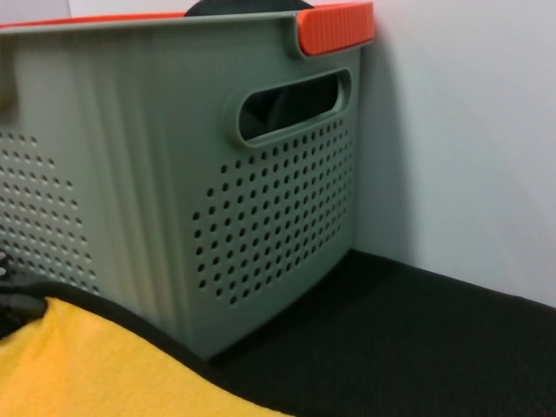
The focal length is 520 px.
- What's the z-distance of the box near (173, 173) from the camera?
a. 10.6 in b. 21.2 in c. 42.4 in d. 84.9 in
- a
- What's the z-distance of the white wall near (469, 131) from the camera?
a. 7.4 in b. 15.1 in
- b
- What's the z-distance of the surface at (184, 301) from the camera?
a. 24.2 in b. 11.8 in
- b
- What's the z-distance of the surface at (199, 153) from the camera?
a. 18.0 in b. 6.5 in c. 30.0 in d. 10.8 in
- d
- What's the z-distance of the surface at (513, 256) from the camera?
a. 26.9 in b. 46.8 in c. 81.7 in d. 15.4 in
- d
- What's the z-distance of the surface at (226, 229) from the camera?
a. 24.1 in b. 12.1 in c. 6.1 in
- b
